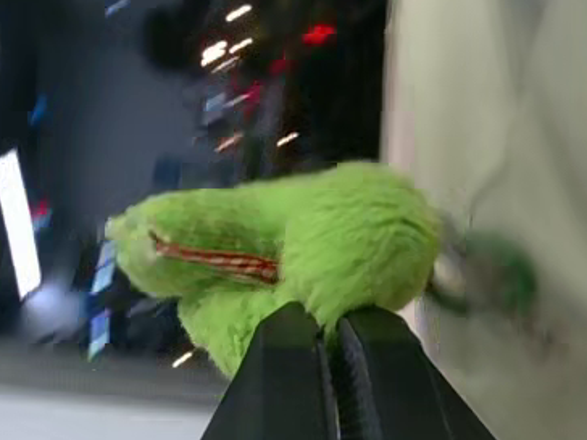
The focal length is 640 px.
<question>Is the spot at (x=387, y=416) farther from the camera than the spot at (x=318, y=197), or is it the other way around? Reply in plain English.</question>
<answer>The spot at (x=318, y=197) lies farther out.</answer>
<question>Is the spot at (x=337, y=237) farther from the camera than the spot at (x=133, y=236), or is it the other way around? Reply in plain English.</question>
<answer>The spot at (x=133, y=236) lies farther out.</answer>
<question>Please tell me the depth of the spot at (x=365, y=297) as seen from the camera. Round it. Reply in plain English.</question>
<answer>Depth: 10 centimeters.</answer>
<question>Please report the distance between the lens and the spot at (x=357, y=213). Round it. Reply in plain English.</question>
<answer>I'd say 10 centimeters.</answer>
